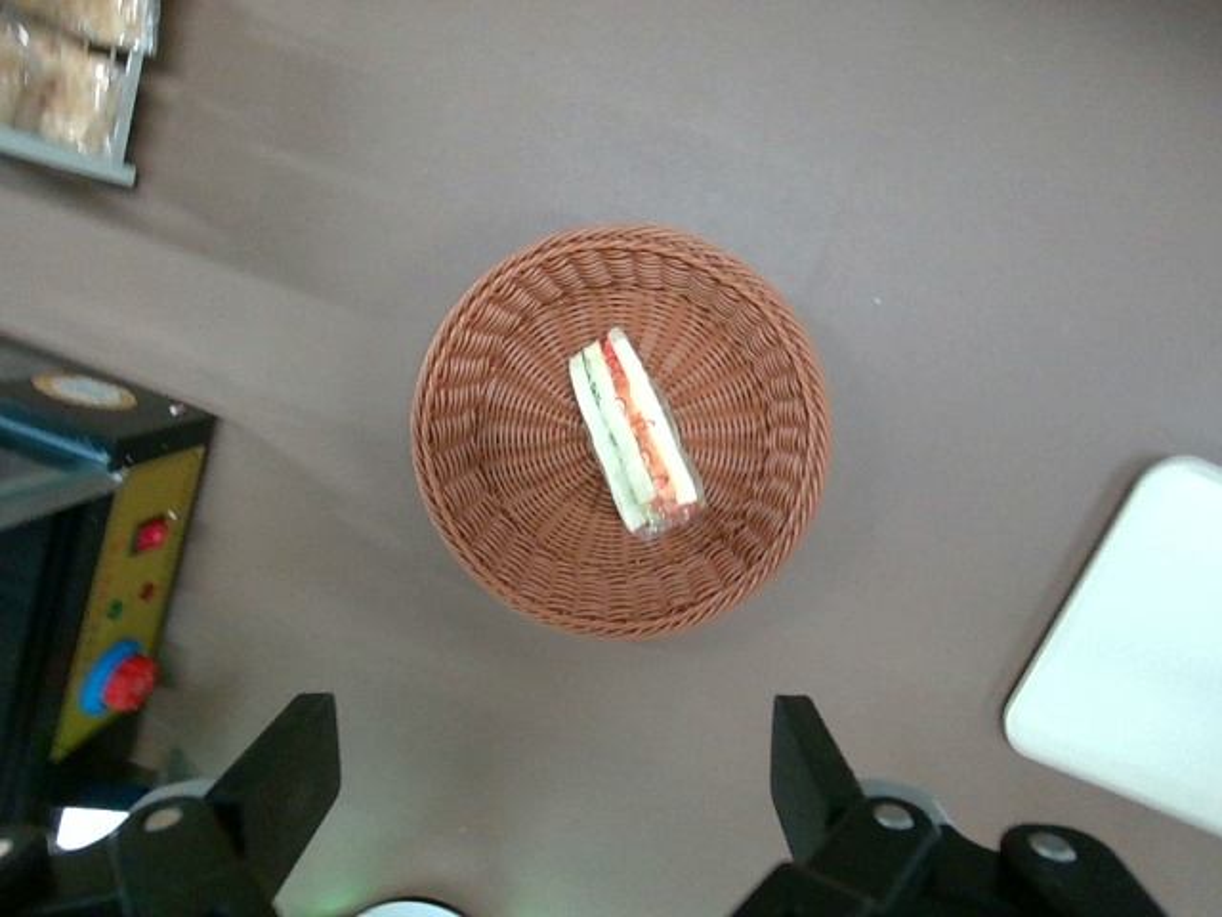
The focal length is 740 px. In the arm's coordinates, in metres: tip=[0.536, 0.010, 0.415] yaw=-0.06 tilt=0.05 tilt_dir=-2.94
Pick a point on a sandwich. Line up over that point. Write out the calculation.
Sandwich: at (634, 436)
Spot straight below the gripper: (617, 463)
Offset right in the picture ≈ 0.011 m
Offset up in the picture ≈ 0.016 m
Picture right, in the arm's axes = (cos(yaw), sin(yaw)) = (cos(-0.06), sin(-0.06)) = (0.998, -0.060)
Picture up, in the arm's axes = (-sin(yaw), cos(yaw)) = (0.060, 0.998)
Move = offset right * picture right + offset up * picture up = 0.011 * (0.998, -0.060) + 0.016 * (0.060, 0.998) = (0.012, 0.015) m
Goal = tip + move = (0.536, 0.010) + (0.012, 0.015) = (0.548, 0.025) m
Length of the move = sqrt(0.012^2 + 0.015^2) = 0.019 m
Lined up to begin with (within 0.02 m)? 0.019 < 0.02, so yes
